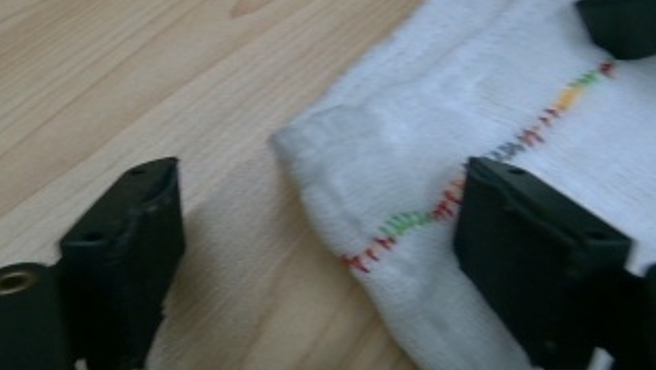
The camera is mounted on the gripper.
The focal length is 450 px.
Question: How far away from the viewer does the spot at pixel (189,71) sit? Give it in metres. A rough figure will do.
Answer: approximately 0.12 m

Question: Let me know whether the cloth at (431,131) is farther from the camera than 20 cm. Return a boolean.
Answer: false

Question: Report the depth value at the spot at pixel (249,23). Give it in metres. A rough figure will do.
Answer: approximately 0.13 m

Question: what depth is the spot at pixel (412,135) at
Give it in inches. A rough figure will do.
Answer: approximately 4 in

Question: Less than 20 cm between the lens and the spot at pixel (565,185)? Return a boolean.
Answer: true

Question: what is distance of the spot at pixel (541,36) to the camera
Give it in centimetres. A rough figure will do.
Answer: approximately 13 cm

